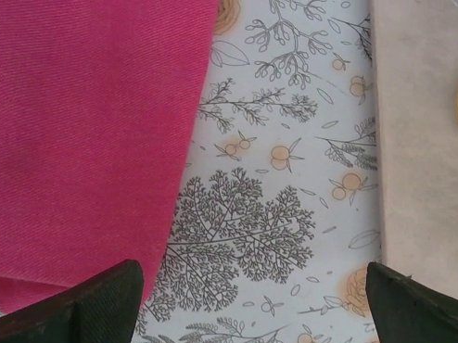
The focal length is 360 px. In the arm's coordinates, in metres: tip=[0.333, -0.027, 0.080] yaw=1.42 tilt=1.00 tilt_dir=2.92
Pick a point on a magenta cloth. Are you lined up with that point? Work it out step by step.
Magenta cloth: pixel (79, 92)
Where the gripper would land if lowered vertically: (242, 268)
Gap right in the image ≈ -0.088 m
Gap up in the image ≈ 0.091 m
Image right, in the arm's axes = (cos(yaw), sin(yaw)) = (cos(1.42), sin(1.42)) = (0.150, 0.989)
Image up, in the arm's axes = (-sin(yaw), cos(yaw)) = (-0.989, 0.150)
Move = gap right · image right + gap up · image up = -0.088 · (0.150, 0.989) + 0.091 · (-0.989, 0.150) = (-0.103, -0.073) m
New position = tip + move = (0.333, -0.027) + (-0.103, -0.073) = (0.230, -0.100) m
Length of the move = √((-0.103)² + (-0.073)²) = 0.126 m
Lined up (within 0.02 m)? 0.126 ≥ 0.02, so no
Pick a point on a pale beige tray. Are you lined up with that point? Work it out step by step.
Pale beige tray: pixel (443, 184)
Where the gripper would land if lowered vertically: (242, 268)
Gap right in the image ≈ 0.128 m
Gap up in the image ≈ 0.053 m
Image right, in the arm's axes = (cos(yaw), sin(yaw)) = (cos(1.42), sin(1.42)) = (0.150, 0.989)
Image up, in the arm's axes = (-sin(yaw), cos(yaw)) = (-0.989, 0.150)
Move = gap right · image right + gap up · image up = 0.128 · (0.150, 0.989) + 0.053 · (-0.989, 0.150) = (-0.033, 0.135) m
New position = tip + move = (0.333, -0.027) + (-0.033, 0.135) = (0.300, 0.108) m
Length of the move = √((-0.033)² + 0.135²) = 0.139 m
Lined up (within 0.02 m)? 0.139 ≥ 0.02, so no
